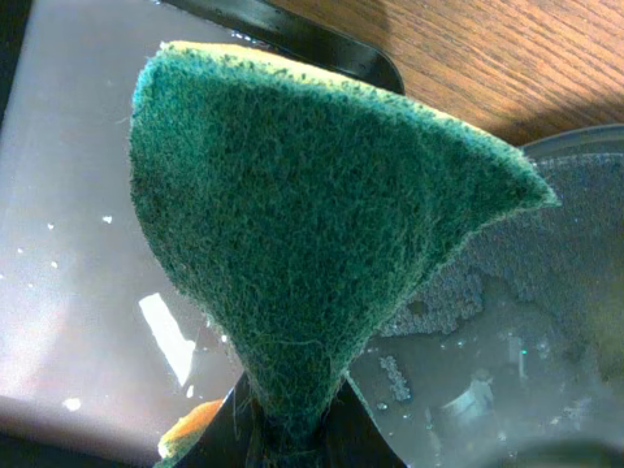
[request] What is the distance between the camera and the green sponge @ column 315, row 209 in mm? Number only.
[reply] 64
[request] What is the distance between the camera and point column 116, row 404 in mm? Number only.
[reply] 241
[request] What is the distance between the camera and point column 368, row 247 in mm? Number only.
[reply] 66
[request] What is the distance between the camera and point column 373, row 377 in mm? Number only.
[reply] 261
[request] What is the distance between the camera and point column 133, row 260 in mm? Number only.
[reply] 226
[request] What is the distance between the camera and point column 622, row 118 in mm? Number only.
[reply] 254
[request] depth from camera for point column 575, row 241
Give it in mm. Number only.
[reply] 261
